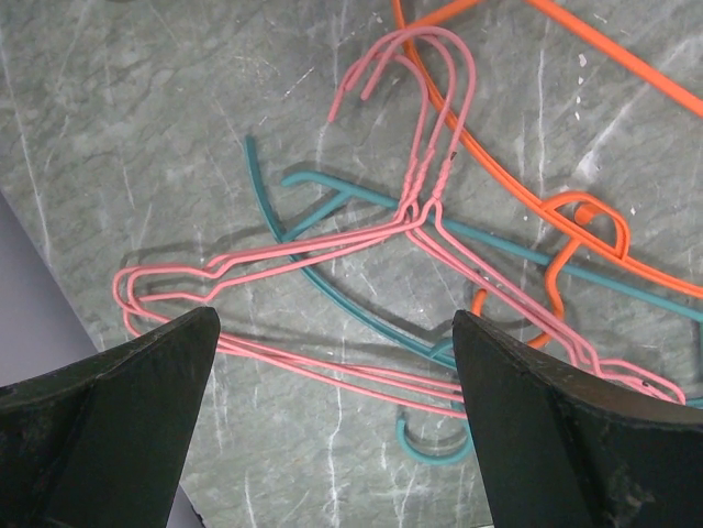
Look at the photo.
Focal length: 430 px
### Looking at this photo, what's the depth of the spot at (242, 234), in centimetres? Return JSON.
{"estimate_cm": 31.0}

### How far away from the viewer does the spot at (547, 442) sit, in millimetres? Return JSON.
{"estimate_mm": 85}

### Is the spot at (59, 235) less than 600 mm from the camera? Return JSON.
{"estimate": true}

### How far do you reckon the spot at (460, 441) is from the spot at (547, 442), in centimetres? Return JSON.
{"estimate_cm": 27.9}

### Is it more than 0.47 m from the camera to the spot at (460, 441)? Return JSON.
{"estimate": false}

